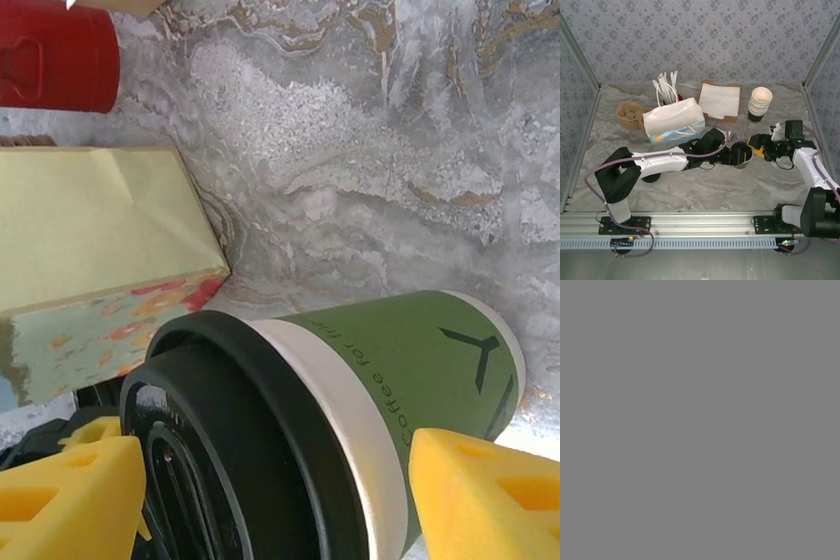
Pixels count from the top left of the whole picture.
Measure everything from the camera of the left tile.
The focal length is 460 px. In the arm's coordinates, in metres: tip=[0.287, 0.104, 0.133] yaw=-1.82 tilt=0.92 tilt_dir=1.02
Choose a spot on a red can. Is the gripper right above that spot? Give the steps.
Red can: at (40, 53)
Going straight down, the gripper lands at: (315, 433)
Error right in the picture ≈ -0.339 m
Error up in the picture ≈ 0.158 m
Picture right, in the arm's axes = (cos(yaw), sin(yaw)) = (cos(-1.82), sin(-1.82)) = (-0.247, -0.969)
Picture up, in the arm's axes = (-sin(yaw), cos(yaw)) = (0.969, -0.247)
Move = error right * picture right + error up * picture up = -0.339 * (-0.247, -0.969) + 0.158 * (0.969, -0.247) = (0.237, 0.289) m
Target = tip + move = (0.287, 0.104) + (0.237, 0.289) = (0.524, 0.393) m
Length of the move = sqrt(0.237^2 + 0.289^2) = 0.374 m
Lined up (within 0.02 m)? 0.374 >= 0.02, so no
